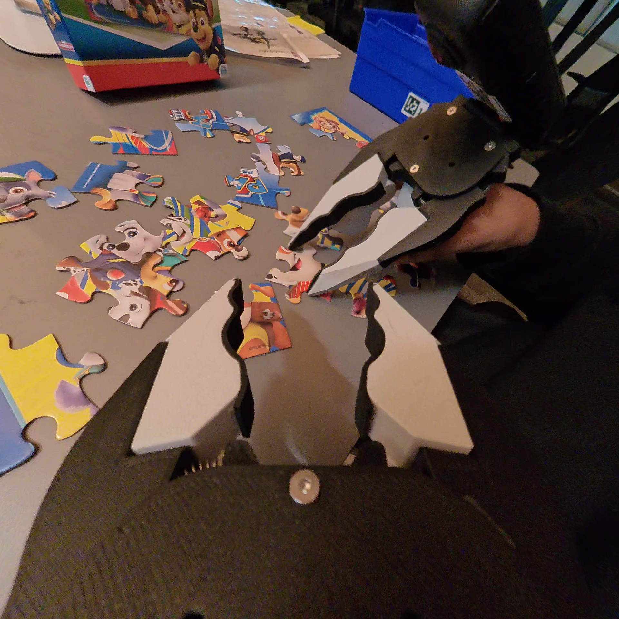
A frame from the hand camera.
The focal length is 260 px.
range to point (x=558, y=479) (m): 0.160
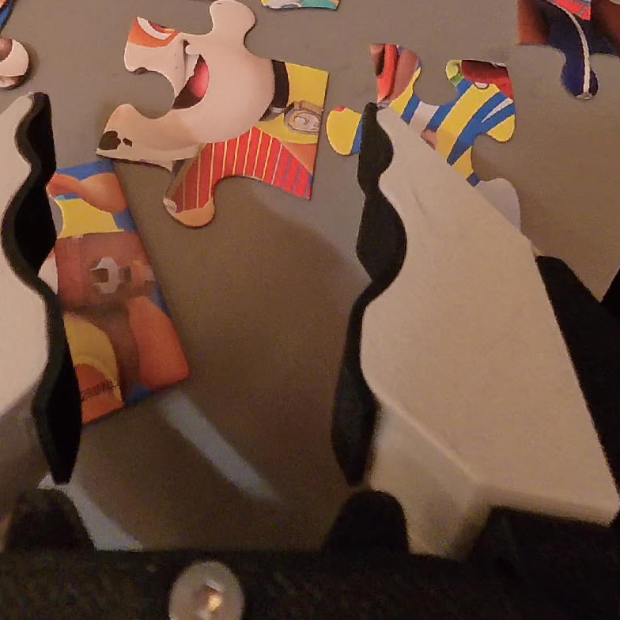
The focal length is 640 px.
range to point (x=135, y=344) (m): 0.155
